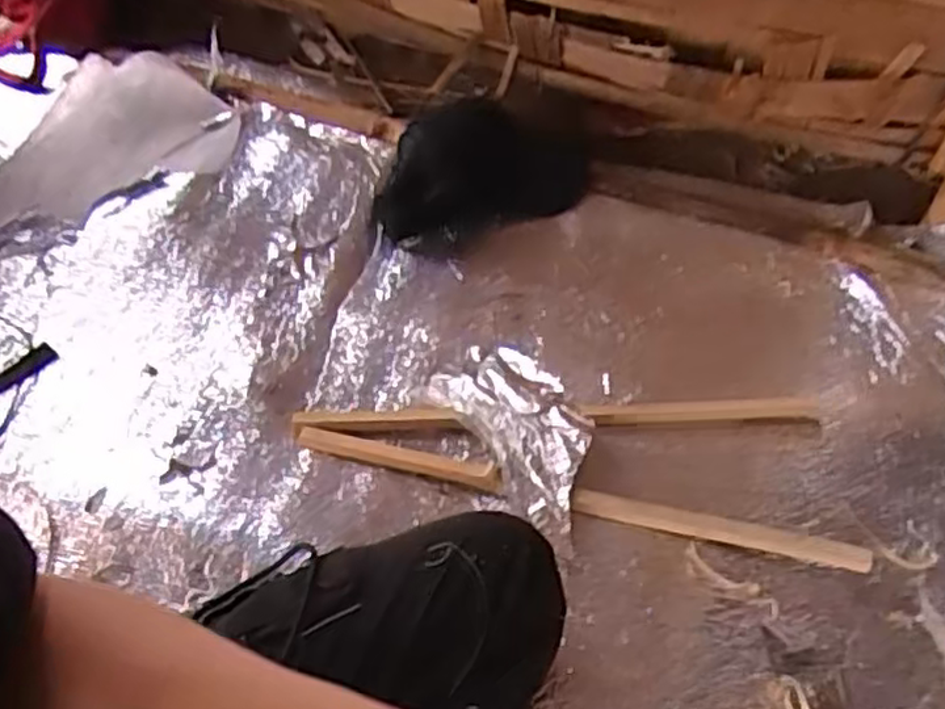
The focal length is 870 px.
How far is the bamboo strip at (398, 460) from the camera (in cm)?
82.6
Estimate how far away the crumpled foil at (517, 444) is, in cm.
80.9
